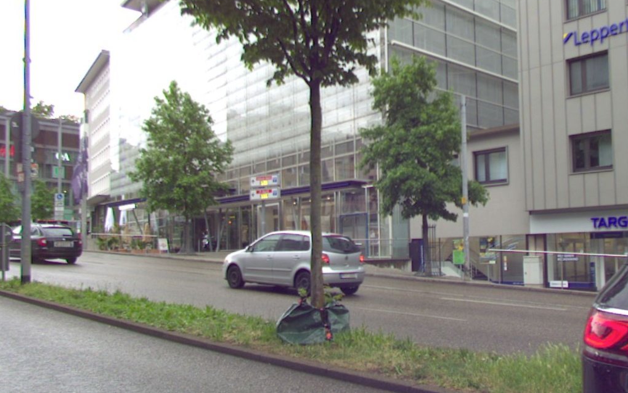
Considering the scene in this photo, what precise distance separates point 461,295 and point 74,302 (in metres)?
9.09

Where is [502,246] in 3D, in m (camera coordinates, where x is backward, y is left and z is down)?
(-27.38, -8.62, 2.21)

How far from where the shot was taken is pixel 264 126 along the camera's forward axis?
41.8 m

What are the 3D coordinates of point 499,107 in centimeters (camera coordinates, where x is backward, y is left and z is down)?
(-4032, -1243, -581)

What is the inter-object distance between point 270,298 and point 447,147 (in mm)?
10742

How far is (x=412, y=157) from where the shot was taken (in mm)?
20484

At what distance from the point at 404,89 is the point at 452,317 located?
1165 cm

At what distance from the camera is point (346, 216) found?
36379 millimetres

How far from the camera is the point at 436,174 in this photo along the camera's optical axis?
22471 millimetres

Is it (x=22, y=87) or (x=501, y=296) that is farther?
(x=501, y=296)

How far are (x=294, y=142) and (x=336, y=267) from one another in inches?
1039

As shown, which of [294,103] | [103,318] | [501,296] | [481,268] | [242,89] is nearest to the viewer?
[103,318]

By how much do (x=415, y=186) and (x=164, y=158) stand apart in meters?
18.2

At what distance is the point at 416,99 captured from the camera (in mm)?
21841

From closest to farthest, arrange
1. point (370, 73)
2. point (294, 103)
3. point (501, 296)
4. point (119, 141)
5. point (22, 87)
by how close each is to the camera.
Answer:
point (370, 73)
point (22, 87)
point (501, 296)
point (294, 103)
point (119, 141)

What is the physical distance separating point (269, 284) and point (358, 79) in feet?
25.1

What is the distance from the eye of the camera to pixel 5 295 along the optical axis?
12.3 metres

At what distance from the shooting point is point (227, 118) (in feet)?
152

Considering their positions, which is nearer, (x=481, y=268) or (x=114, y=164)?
(x=481, y=268)

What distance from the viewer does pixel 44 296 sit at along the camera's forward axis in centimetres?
1175

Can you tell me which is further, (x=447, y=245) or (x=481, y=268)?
(x=447, y=245)

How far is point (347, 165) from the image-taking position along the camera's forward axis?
1527 inches

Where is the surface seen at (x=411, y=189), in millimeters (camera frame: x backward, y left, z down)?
(-19962, -3212, -216)
